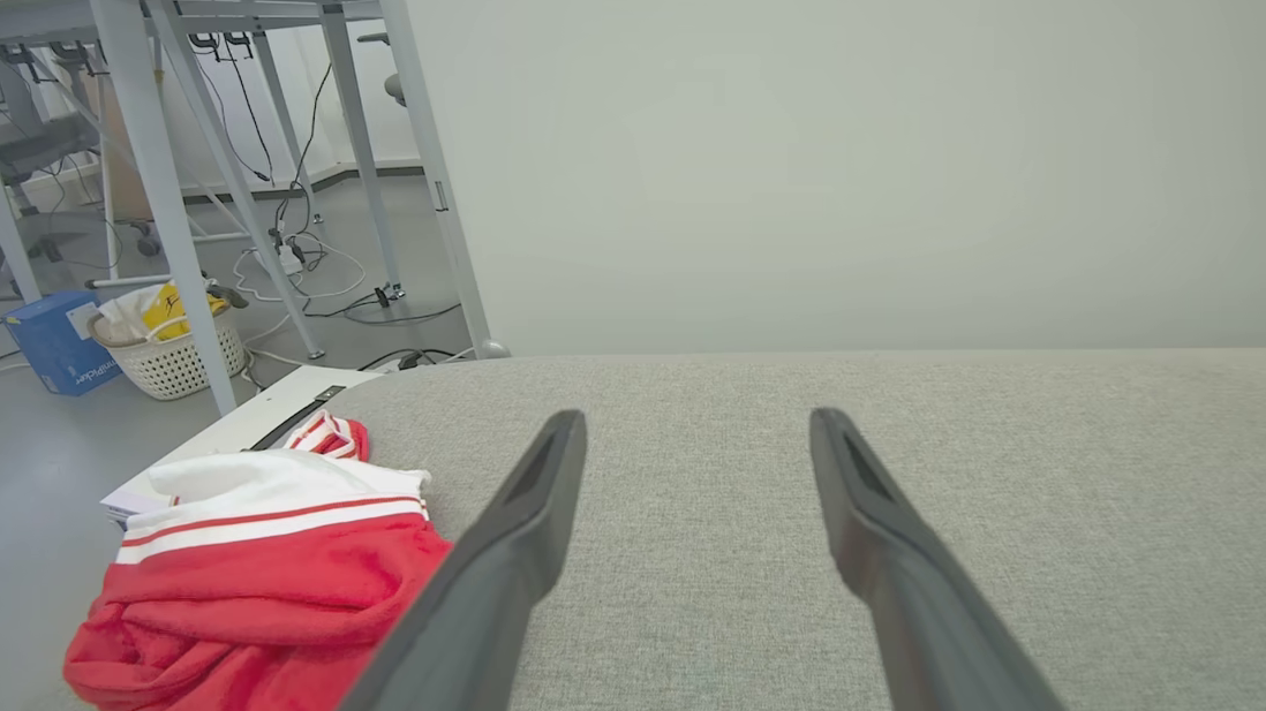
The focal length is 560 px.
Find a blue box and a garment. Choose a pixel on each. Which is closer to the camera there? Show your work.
Blue box: pixel (73, 363), depth ≈ 119.9 cm
Garment: pixel (263, 582), depth ≈ 23.0 cm
Compare the depths: 23.0 < 119.9
Closer to the camera: garment
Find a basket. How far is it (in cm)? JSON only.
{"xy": [160, 365], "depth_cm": 115.4}
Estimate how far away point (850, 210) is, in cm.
61.7
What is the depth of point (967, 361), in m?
0.45
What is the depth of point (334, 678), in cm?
21.6
